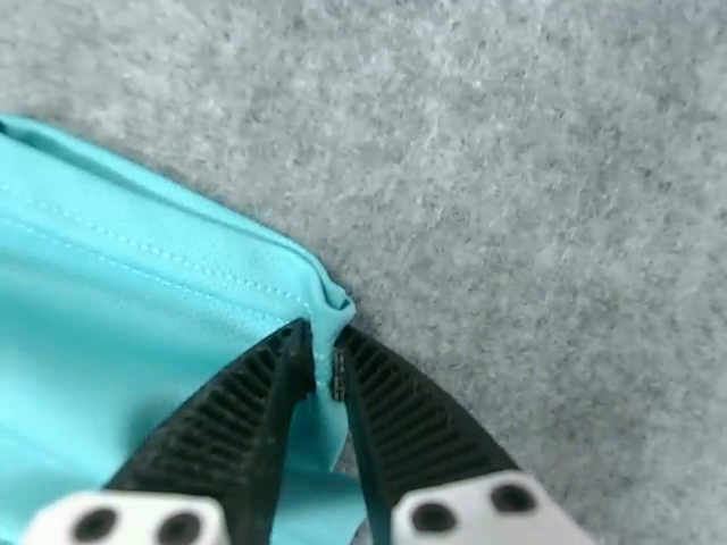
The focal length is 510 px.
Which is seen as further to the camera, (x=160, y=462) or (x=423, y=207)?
(x=423, y=207)

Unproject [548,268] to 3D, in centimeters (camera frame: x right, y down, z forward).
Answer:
(4.9, 0.1, 13.2)

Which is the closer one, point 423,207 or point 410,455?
point 410,455

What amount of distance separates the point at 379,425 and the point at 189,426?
3.4 centimetres

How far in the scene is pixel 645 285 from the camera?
0.137m

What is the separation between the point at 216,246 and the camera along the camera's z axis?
0.381 feet

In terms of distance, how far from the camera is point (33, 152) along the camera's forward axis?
0.109 m

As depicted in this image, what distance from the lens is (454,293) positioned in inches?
5.12

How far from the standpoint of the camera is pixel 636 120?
12.8 centimetres

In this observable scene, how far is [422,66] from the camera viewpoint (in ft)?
0.388

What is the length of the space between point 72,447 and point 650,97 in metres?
0.161

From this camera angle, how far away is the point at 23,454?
119mm

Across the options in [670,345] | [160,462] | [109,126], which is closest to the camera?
[160,462]

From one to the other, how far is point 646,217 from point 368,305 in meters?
0.075

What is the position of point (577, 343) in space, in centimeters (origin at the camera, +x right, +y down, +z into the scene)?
(5.8, 2.1, 13.7)

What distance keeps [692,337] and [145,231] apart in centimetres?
14.4

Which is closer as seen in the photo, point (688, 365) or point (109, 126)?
point (109, 126)

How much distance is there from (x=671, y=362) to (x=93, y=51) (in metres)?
0.163

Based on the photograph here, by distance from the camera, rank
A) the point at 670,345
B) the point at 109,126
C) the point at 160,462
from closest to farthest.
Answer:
1. the point at 160,462
2. the point at 109,126
3. the point at 670,345

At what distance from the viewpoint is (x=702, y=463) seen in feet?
0.494

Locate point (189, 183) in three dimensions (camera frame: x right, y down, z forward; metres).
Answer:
(-0.038, -0.018, 0.116)

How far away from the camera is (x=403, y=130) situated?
0.121 meters

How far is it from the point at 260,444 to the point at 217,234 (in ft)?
0.158
